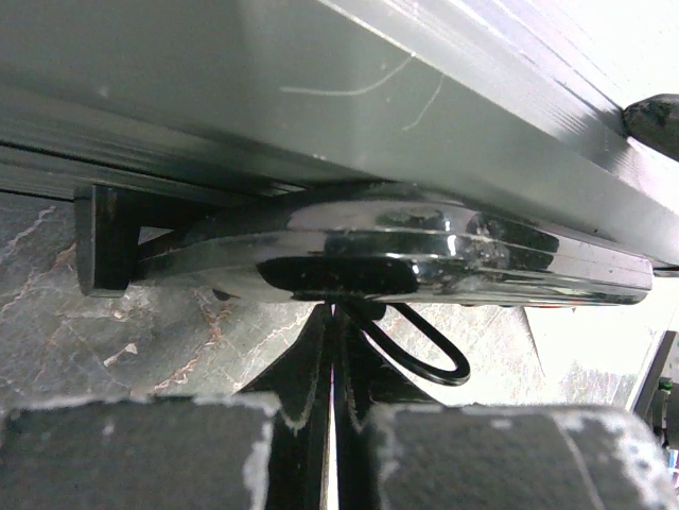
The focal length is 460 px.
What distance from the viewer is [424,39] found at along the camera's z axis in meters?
0.053

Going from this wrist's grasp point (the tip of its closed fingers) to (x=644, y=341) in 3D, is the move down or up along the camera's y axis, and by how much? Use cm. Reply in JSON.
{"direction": "down", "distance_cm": 6.6}

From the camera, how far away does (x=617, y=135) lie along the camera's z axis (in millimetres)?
102

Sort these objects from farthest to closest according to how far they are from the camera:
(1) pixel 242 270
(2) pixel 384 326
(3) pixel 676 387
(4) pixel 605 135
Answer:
(3) pixel 676 387 > (2) pixel 384 326 > (4) pixel 605 135 > (1) pixel 242 270

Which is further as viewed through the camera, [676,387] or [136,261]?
[676,387]

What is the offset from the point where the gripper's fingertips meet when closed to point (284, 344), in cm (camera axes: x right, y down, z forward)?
(-1.7, 1.2, 1.0)

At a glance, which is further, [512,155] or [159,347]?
[159,347]

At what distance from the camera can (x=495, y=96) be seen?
63 mm

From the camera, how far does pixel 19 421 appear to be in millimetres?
33

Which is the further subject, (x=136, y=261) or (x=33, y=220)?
(x=33, y=220)

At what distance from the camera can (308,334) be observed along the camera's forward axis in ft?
0.371

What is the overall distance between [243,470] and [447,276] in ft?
0.129

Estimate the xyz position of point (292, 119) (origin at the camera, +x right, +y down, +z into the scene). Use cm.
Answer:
(-0.5, -1.4, 4.9)

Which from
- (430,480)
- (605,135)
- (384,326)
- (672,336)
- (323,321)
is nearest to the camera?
(430,480)

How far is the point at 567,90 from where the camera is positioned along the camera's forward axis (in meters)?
0.084

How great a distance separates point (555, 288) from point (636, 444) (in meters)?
0.067

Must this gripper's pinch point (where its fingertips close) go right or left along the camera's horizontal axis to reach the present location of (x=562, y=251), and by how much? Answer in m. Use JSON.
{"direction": "right", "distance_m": 0.044}

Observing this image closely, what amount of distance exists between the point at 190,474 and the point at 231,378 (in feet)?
0.396

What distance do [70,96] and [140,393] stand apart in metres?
0.107

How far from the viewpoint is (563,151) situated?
80 mm

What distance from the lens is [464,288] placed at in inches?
2.66

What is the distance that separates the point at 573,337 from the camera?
0.328 meters

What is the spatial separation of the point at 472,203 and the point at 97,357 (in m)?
0.102

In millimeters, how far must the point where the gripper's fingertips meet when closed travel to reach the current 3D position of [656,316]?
473

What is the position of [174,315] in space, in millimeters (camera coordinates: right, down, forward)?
(-48, 18, 134)

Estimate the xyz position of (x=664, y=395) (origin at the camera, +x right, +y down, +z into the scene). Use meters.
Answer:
(0.308, 0.133, 0.430)

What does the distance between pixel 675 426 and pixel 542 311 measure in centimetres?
24.9
